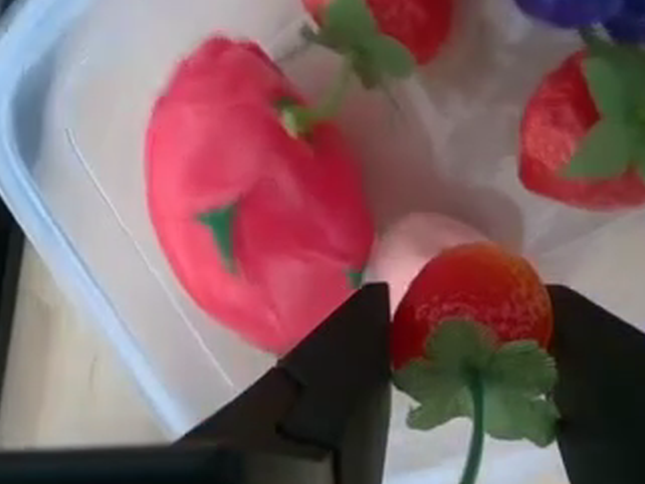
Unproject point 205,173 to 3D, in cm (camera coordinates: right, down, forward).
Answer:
(-2.2, -1.3, 13.0)

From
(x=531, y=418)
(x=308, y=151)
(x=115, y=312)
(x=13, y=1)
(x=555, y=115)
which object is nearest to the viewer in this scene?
(x=531, y=418)

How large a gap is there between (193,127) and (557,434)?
8.7 cm

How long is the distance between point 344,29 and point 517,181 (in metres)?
0.05

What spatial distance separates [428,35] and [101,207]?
0.433 ft

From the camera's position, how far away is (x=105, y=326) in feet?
0.77

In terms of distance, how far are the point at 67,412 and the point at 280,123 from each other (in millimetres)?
183

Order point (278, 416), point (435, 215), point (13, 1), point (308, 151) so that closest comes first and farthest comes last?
point (278, 416), point (308, 151), point (435, 215), point (13, 1)

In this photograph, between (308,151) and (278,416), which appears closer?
(278,416)

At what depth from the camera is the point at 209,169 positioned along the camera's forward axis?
0.426 ft

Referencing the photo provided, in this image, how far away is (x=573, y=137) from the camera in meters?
0.11

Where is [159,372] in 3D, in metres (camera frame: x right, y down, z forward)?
(-0.054, 0.044, 0.232)

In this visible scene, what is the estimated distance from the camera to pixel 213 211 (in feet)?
0.43

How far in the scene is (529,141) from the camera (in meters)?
0.12

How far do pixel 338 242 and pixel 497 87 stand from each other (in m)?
0.05

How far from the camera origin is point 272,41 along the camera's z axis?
6.35 inches

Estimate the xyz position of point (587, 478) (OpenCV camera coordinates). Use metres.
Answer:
(0.035, 0.032, 0.084)

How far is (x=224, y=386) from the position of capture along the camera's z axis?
22.1cm

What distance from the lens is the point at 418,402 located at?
0.09 metres

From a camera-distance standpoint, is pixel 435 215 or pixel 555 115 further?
pixel 435 215

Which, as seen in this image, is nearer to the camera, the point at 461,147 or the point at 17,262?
the point at 461,147

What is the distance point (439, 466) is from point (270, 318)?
79 millimetres

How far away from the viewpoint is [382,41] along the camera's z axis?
0.397 feet
